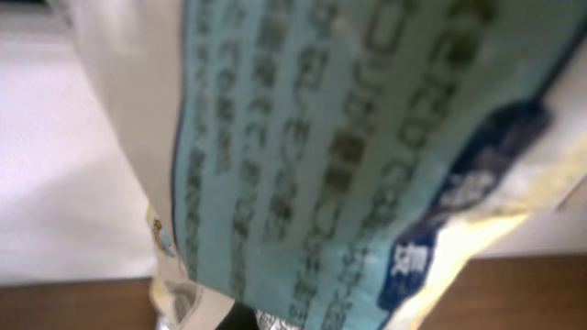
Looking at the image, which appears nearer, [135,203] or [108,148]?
[108,148]

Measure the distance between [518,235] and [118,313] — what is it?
727mm

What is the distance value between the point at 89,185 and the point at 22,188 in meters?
0.084

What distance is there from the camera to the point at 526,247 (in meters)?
0.582

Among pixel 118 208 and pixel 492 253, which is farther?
pixel 492 253

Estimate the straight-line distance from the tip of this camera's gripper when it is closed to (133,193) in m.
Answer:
0.384

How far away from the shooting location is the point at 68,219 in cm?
42.9

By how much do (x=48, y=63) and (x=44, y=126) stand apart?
0.081 metres

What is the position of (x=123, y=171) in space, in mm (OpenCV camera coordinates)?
(-218, 10, 386)

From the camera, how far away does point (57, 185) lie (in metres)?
0.390

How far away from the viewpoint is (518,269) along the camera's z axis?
54.5cm

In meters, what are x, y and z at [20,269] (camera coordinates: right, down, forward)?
(-0.449, 0.177, 0.491)

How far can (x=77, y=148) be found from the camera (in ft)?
1.175

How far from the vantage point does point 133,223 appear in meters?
0.447

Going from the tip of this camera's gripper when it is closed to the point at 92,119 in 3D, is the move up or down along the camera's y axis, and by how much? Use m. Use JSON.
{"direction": "up", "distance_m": 0.085}

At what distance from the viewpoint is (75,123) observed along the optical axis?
1.106 feet

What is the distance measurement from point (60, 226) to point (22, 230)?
0.054m

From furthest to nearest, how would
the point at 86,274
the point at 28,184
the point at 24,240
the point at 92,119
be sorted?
1. the point at 86,274
2. the point at 24,240
3. the point at 28,184
4. the point at 92,119

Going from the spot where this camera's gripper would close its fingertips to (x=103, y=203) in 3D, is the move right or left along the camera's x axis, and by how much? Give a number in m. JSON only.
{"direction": "left", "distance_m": 0.265}

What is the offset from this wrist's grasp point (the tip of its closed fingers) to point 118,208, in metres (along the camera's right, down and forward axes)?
(-0.248, 0.030, 0.331)

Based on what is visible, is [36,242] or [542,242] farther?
[542,242]

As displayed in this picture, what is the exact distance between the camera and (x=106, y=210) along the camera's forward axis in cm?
42.6

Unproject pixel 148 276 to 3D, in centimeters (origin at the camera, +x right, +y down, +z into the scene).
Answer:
(-24.5, 19.3, 50.8)

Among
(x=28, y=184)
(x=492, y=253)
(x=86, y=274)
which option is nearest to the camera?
(x=28, y=184)

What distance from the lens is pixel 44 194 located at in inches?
15.64

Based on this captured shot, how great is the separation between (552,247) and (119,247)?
2.638ft

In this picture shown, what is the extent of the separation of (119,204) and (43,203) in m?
0.099
